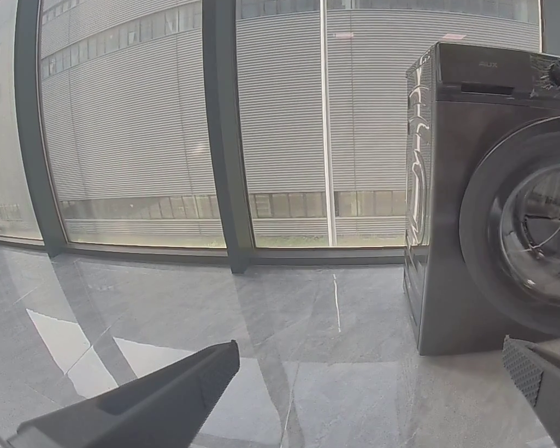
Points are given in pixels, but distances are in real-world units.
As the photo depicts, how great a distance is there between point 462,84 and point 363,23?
75.8 centimetres

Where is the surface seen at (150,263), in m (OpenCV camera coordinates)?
(-0.733, 0.220, 1.604)

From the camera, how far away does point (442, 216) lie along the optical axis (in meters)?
0.55

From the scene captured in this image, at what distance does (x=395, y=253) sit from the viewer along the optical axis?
1243 millimetres

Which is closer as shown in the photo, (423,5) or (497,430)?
(497,430)

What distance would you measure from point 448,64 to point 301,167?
0.87 meters

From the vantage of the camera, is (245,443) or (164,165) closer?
(245,443)

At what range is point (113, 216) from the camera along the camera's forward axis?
65.77 inches

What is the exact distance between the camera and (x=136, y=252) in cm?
164.9

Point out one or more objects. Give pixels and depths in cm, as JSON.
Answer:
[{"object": "machine", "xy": [497, 198], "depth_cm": 47.4}]

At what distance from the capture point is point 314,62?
42.40 inches

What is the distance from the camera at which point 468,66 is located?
414mm

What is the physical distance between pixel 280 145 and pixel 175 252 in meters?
0.82

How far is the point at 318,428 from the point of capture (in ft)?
1.99

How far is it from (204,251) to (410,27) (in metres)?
1.44

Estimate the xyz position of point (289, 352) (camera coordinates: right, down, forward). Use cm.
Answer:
(1.6, 40.3, 86.8)

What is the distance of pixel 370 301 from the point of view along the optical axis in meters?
1.03
